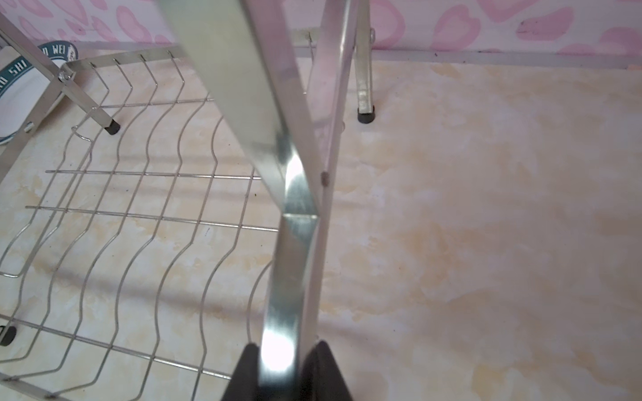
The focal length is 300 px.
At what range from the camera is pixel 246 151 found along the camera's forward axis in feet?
0.206

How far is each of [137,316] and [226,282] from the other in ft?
0.272

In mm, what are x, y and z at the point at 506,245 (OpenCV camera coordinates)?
(123, 28, 223)

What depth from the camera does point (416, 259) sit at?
22.7 cm

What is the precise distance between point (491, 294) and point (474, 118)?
0.136 m

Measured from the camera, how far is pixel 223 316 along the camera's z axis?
0.748 feet

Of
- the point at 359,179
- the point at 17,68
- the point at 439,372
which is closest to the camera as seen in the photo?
the point at 439,372

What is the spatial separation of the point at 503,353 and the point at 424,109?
18.4cm

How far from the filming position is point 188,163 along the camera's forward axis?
30.0 cm

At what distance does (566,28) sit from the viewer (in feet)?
0.938

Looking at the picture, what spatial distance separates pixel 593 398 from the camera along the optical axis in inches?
7.24

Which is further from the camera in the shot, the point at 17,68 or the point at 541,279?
the point at 17,68

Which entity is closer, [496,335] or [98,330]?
[496,335]

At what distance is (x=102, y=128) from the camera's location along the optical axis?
34.8 centimetres

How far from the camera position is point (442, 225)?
0.235 meters

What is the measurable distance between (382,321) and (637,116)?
0.771 feet

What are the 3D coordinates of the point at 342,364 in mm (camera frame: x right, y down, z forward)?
(13, 101, 205)

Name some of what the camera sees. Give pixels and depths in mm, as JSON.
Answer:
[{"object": "navy-lettered plate", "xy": [1, 115], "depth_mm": 398}]
